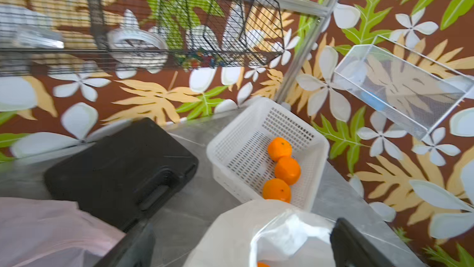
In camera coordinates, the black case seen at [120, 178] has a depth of 41.1 centimeters.
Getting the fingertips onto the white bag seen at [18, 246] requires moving 26.2 centimeters left, 15.4 centimeters down and 9.2 centimeters forward.
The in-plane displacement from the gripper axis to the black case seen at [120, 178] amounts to 23.5 centimeters left and 20.4 centimeters down.
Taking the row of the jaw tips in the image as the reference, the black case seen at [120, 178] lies above it.
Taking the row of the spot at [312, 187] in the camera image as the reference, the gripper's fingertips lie below it.
